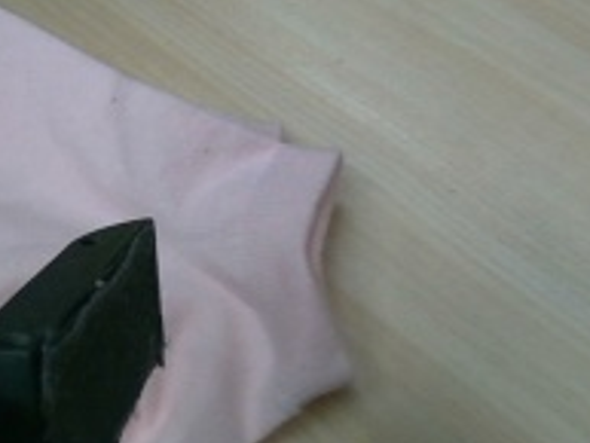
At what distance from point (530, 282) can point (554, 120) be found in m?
0.05

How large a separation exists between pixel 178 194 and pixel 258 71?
1.88 inches

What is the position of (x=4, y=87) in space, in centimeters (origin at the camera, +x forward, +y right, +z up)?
(20.1, -8.5, 4.0)

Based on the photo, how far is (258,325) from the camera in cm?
17.1

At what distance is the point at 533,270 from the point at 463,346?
0.03 metres

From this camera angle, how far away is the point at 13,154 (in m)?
0.20

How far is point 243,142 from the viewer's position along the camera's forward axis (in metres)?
0.18

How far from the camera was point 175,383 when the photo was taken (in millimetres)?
168

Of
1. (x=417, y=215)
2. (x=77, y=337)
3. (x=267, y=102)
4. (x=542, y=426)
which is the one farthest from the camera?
(x=267, y=102)

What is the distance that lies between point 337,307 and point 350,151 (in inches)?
1.78

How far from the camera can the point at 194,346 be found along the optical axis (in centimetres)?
17.0

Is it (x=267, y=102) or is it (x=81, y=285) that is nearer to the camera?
(x=81, y=285)

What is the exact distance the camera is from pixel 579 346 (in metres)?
0.16

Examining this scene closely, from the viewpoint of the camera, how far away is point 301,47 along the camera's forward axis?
204 millimetres

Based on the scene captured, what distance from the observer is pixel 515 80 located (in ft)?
0.62

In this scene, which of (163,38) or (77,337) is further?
(163,38)

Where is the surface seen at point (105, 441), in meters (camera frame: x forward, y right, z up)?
(0.079, -0.022, -0.026)

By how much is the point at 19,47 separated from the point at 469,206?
5.50 inches

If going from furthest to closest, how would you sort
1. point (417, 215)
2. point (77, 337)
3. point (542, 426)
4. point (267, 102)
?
point (267, 102)
point (417, 215)
point (542, 426)
point (77, 337)

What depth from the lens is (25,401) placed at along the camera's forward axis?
6.6 cm

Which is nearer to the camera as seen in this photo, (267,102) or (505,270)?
(505,270)

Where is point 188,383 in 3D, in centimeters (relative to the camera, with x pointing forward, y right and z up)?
(16.8, -2.6, -4.0)

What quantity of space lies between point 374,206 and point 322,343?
0.132ft
